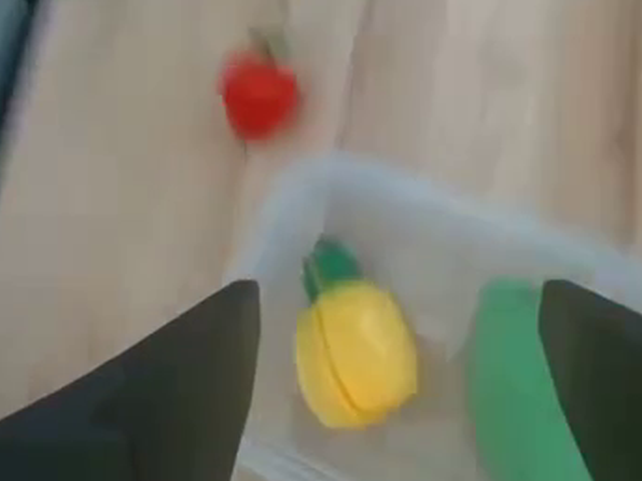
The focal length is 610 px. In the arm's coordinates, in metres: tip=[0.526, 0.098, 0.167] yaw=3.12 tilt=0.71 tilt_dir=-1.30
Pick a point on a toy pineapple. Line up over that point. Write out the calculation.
Toy pineapple: pixel (355, 358)
Spot straight below the gripper: (468, 351)
Error right in the picture ≈ -0.040 m
Error up in the picture ≈ -0.005 m
Picture right, in the arm's axes = (cos(yaw), sin(yaw)) = (cos(3.12), sin(3.12)) = (-1.000, 0.022)
Picture up, in the arm's axes = (-sin(yaw), cos(yaw)) = (-0.022, -1.000)
Move = error right · picture right + error up · picture up = -0.040 · (-1.000, 0.022) + (-0.005) · (-0.022, -1.000) = (0.040, 0.004) m
New position = tip + move = (0.526, 0.098) + (0.040, 0.004) = (0.566, 0.102) m
Distance to move = √(0.040² + 0.004²) = 0.040 m
Already lined up (within 0.02 m)? 0.040 ≥ 0.02, so no
